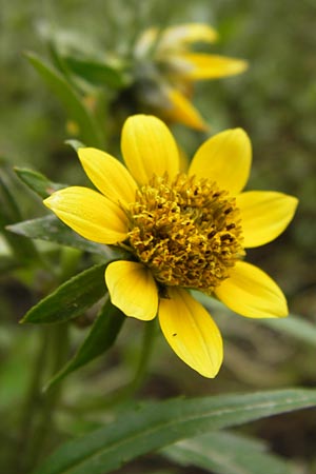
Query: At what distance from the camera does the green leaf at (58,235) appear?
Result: 170 millimeters
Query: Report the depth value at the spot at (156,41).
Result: 240 millimeters
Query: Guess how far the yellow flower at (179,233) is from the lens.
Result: 174 millimeters
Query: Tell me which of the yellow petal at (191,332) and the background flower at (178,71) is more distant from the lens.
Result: the background flower
